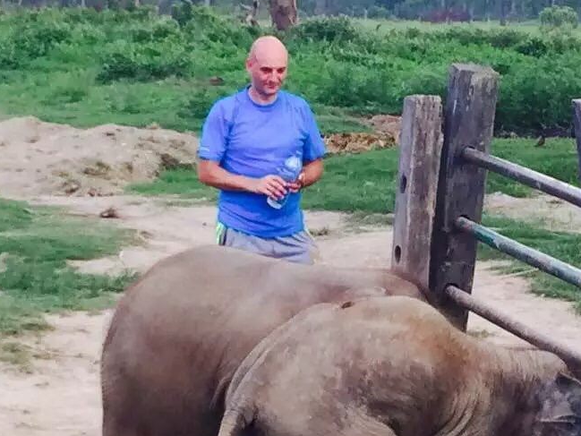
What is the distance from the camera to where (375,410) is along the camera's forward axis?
190 inches

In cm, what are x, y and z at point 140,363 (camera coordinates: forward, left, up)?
(553, 51, -50)

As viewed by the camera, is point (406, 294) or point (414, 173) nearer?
point (406, 294)

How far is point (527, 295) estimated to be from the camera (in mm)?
11053

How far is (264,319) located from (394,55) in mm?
27348

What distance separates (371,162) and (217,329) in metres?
12.6

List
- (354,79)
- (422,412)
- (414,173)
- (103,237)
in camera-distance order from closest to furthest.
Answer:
(422,412), (414,173), (103,237), (354,79)

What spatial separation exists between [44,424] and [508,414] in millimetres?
3046

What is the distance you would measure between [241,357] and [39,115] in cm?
1767

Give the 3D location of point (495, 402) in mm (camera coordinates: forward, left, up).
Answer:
(5244, -674, -607)

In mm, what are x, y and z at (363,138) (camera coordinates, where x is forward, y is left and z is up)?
(20352, -916, 1005)

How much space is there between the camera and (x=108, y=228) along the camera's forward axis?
14135 mm

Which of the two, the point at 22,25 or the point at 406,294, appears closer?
the point at 406,294

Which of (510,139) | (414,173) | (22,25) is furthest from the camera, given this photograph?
(22,25)

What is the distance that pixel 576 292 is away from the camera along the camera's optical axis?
36.2 feet

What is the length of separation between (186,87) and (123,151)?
767 centimetres

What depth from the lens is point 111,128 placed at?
1946 cm

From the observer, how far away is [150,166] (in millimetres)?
18351

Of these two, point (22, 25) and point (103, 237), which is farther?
point (22, 25)

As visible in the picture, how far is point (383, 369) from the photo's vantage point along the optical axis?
4866 mm

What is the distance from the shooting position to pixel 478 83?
715 cm

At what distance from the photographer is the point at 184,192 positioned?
55.7 ft

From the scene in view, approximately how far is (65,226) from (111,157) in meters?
4.10
